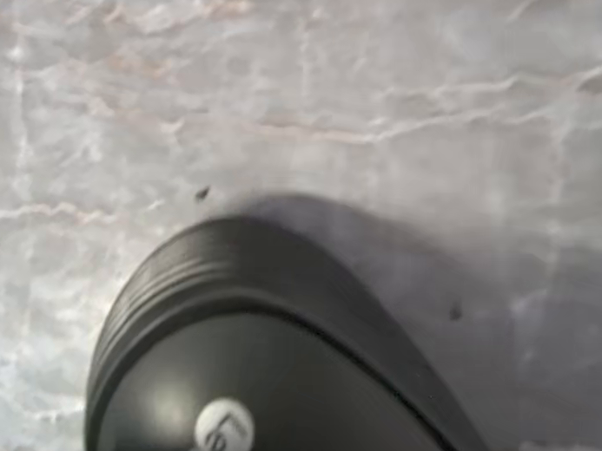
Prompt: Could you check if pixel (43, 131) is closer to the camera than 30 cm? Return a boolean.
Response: true

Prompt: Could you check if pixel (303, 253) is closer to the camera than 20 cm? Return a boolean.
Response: true

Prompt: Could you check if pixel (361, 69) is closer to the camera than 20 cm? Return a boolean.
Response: true

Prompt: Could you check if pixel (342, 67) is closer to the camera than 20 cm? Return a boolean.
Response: true

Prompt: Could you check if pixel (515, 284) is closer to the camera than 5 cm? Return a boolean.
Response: false

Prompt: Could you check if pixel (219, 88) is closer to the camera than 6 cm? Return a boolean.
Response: false

